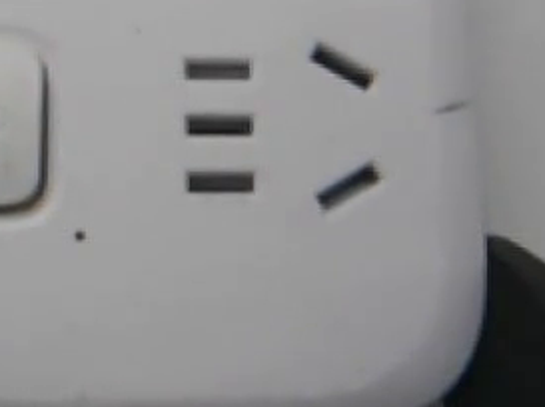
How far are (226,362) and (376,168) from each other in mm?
25

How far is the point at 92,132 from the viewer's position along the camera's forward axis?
9.7 cm

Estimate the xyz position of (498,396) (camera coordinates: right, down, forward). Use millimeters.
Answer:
(20, 17, 93)

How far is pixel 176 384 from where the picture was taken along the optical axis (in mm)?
95

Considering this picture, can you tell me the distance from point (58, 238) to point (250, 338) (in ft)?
0.068

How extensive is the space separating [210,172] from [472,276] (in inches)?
1.11

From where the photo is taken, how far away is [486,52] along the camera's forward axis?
144 mm

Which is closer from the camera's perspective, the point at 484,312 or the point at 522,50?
the point at 484,312

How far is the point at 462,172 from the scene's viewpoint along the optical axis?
4.10 inches

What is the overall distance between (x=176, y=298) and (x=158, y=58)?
2.4 cm

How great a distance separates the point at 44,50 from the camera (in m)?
0.097

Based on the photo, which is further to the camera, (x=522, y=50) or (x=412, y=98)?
(x=522, y=50)

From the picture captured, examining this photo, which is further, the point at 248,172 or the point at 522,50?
the point at 522,50

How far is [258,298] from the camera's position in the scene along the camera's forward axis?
3.85 inches

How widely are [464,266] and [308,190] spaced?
0.017 m

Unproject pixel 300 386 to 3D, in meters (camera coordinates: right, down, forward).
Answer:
(0.002, 0.017, 0.098)

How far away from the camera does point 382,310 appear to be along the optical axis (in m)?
0.100

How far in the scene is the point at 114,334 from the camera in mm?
94

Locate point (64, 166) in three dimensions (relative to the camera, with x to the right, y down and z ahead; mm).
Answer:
(-20, -4, 96)

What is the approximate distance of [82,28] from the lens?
3.85 inches
